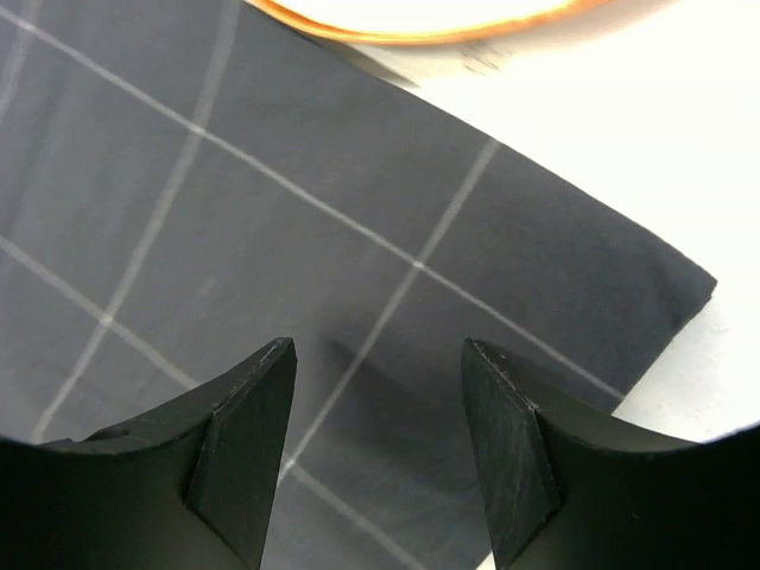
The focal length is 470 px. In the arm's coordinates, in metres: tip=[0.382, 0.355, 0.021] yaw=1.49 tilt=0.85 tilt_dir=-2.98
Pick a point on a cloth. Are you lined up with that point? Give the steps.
Cloth: pixel (298, 178)
Going straight down, the gripper lands at: (383, 343)
Gap right in the image ≈ -0.030 m
Gap up in the image ≈ 0.056 m
Image right, in the arm's axes = (cos(yaw), sin(yaw)) = (cos(1.49), sin(1.49)) = (0.081, 0.997)
Image up, in the arm's axes = (-sin(yaw), cos(yaw)) = (-0.997, 0.081)
Move = gap right × image right + gap up × image up = -0.030 × (0.081, 0.997) + 0.056 × (-0.997, 0.081) = (-0.058, -0.025) m
New position = tip + move = (0.382, 0.355) + (-0.058, -0.025) = (0.324, 0.330) m
Distance to move = √((-0.058)² + (-0.025)²) = 0.063 m
Lined up (within 0.02 m)? 0.063 ≥ 0.02, so no
